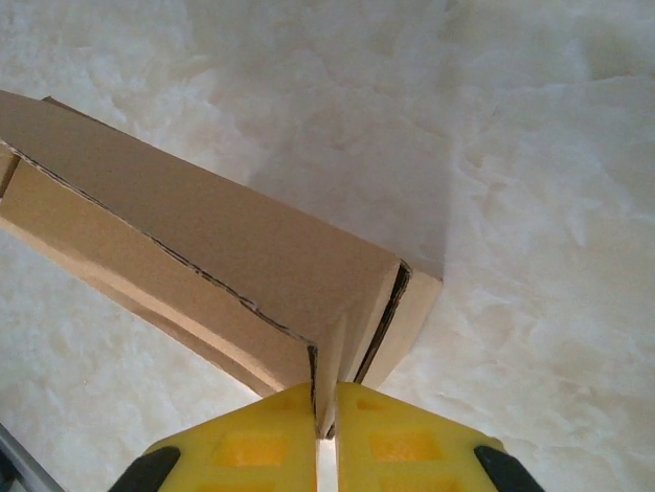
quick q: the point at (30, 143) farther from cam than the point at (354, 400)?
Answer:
Yes.
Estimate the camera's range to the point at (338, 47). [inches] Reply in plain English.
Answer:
I'd say 11.0 inches.
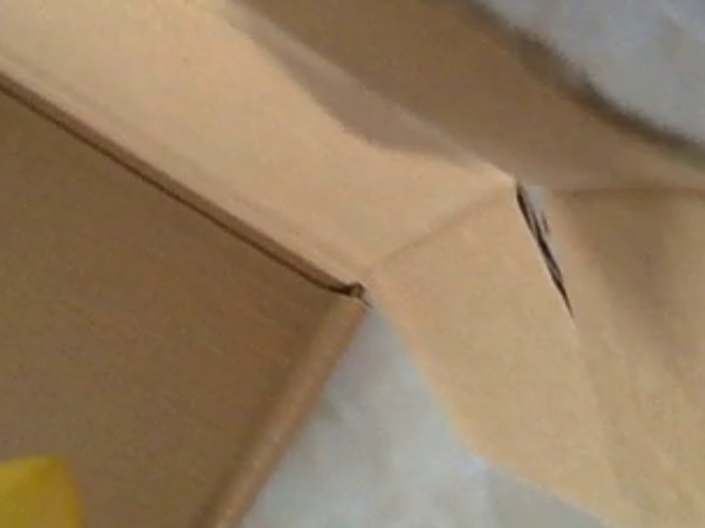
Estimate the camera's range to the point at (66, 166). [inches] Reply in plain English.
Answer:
I'd say 11.2 inches.
